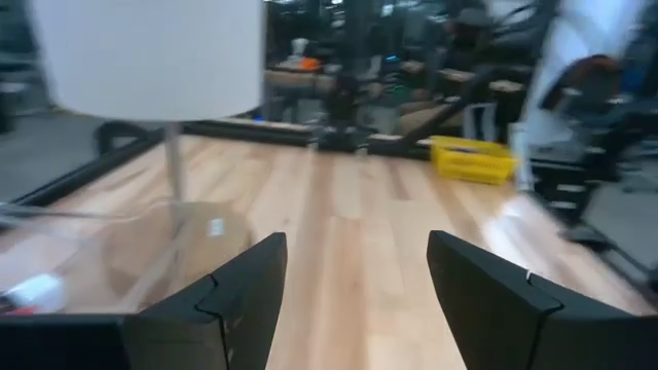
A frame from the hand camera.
how far is the point at (236, 31) from the point at (540, 160) in real life -> Approximately 0.777 m.
Which one is more in the foreground, the point at (289, 350) or the point at (353, 263)? -> The point at (289, 350).
Say which is more distant from the camera: the point at (270, 190) or the point at (236, 31). -> The point at (270, 190).
